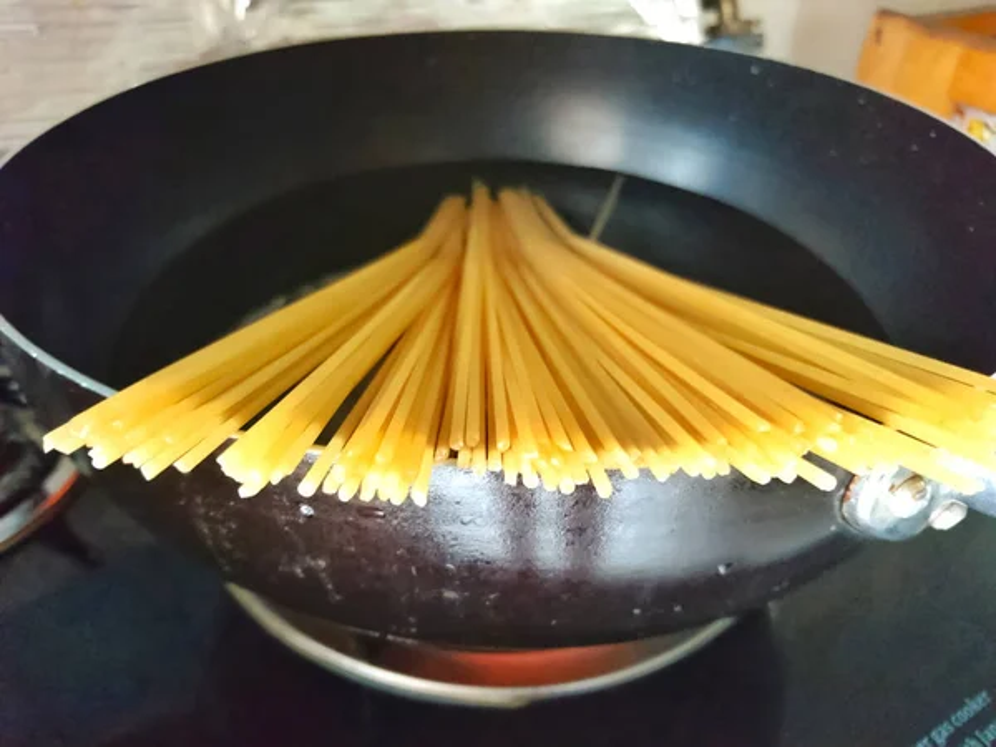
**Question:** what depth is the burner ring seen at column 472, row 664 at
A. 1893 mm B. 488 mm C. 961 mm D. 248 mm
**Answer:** B

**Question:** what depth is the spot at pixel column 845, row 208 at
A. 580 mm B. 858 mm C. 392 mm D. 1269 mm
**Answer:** A

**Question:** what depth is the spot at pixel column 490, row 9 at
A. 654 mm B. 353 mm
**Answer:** A

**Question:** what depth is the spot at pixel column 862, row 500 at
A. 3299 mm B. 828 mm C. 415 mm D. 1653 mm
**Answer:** C

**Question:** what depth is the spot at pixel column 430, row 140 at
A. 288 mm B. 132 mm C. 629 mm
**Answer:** C

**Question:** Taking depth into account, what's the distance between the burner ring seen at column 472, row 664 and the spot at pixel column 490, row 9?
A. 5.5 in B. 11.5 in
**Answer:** B

